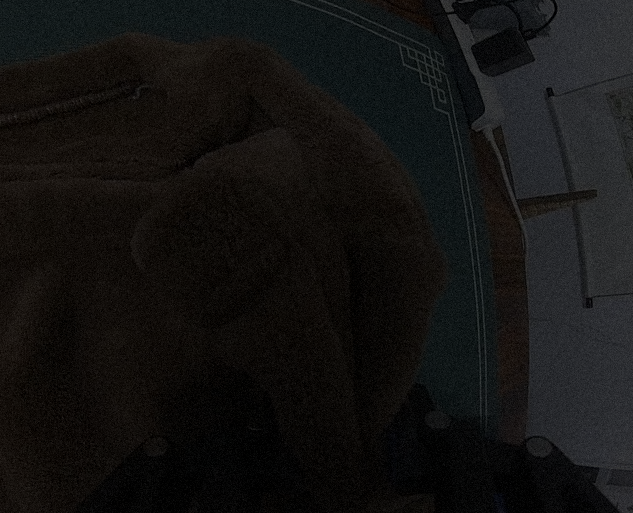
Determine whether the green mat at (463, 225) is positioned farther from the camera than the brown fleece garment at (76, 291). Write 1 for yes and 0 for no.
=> 1
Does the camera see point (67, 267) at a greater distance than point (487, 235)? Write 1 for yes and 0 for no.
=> 0
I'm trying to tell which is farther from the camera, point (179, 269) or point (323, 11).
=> point (323, 11)
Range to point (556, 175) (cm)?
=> 93.9
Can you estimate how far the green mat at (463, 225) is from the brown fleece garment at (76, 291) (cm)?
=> 30.5
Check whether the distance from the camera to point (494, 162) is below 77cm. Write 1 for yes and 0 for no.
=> 1
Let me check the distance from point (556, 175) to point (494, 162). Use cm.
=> 84.7
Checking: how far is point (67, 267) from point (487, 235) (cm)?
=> 35.4
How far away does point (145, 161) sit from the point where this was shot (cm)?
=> 11.5
